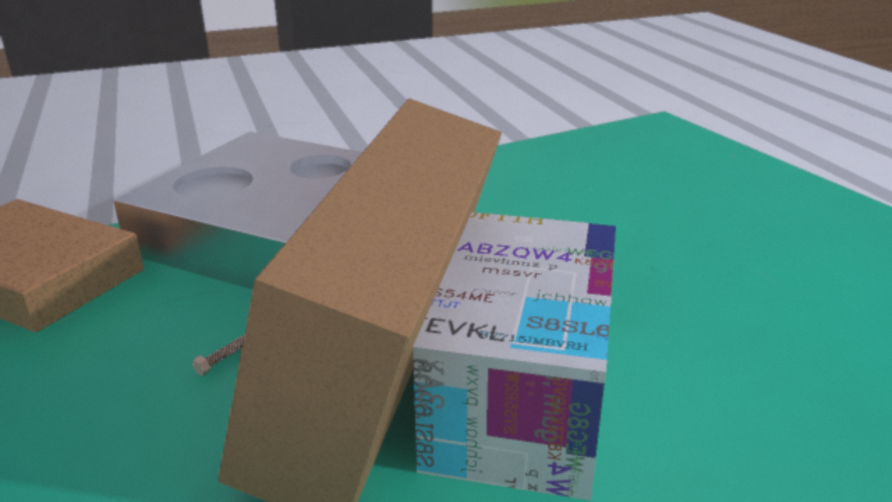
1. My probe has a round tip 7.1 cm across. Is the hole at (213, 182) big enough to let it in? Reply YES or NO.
NO
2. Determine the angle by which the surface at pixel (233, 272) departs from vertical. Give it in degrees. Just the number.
0
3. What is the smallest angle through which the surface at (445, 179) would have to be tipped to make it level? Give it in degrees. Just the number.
17
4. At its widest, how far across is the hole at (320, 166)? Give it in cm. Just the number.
3.0
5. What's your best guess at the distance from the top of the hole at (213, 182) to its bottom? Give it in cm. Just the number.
0.4
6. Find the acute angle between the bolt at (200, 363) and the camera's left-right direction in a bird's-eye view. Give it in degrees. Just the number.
53
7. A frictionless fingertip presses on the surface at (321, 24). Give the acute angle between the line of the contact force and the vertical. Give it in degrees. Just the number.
90
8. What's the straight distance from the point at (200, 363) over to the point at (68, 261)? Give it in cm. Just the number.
8.4
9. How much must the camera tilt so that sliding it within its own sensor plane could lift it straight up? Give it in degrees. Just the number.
29
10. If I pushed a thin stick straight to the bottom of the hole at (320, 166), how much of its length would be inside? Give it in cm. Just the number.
0.5
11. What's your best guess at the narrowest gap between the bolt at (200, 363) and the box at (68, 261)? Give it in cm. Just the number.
7.2
